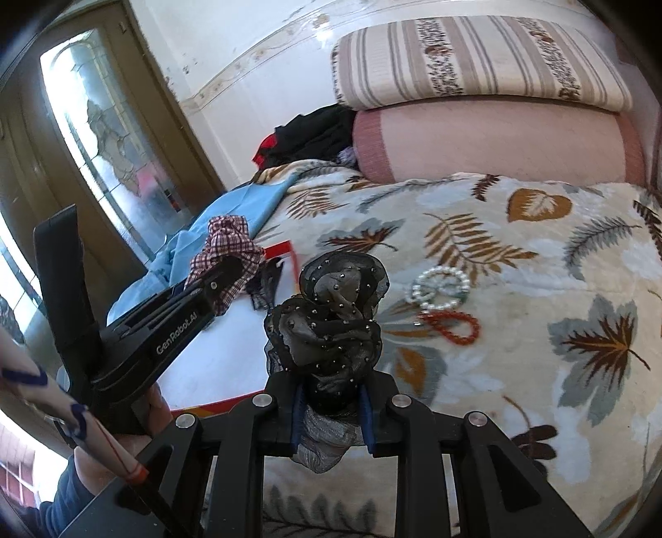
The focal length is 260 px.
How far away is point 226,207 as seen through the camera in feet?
2.353

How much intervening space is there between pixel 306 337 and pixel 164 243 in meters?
1.205

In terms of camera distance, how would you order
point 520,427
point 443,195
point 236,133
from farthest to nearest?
point 236,133
point 443,195
point 520,427

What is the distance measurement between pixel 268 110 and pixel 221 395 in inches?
41.55

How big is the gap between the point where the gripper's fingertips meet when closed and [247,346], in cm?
20.3

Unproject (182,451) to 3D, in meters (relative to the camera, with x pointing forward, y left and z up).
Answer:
(0.049, 0.039, -0.044)

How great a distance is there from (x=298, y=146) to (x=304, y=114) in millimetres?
215

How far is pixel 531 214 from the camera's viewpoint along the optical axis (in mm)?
288

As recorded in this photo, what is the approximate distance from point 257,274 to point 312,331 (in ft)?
0.913

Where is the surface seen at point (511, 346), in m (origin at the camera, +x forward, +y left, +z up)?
(0.190, -0.175, -0.058)

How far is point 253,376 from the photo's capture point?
263 mm

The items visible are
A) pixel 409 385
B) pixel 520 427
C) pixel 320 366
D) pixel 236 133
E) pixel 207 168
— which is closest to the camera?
pixel 320 366

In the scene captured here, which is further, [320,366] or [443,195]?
[443,195]

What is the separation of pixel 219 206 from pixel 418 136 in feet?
2.007

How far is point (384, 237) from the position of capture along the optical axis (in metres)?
0.379

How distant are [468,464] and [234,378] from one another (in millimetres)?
271

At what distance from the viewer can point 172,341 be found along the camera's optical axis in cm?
11.1

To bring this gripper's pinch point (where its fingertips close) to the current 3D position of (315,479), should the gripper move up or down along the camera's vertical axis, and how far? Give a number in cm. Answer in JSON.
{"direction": "down", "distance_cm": 12.5}

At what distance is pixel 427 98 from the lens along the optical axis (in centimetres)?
41.6

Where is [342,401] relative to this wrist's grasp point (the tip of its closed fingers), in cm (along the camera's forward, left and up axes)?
(-4.0, -0.5, -0.8)

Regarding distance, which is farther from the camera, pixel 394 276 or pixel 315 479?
pixel 394 276

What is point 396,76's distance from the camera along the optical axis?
379 mm

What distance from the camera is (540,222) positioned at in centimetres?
27.2

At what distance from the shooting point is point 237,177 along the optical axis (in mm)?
1253

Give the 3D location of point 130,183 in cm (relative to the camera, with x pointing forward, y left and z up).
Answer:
(80.3, 86.7, 45.1)

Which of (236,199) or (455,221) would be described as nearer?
(455,221)

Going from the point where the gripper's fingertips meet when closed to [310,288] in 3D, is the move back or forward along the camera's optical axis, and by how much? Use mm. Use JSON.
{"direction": "back", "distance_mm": 28}
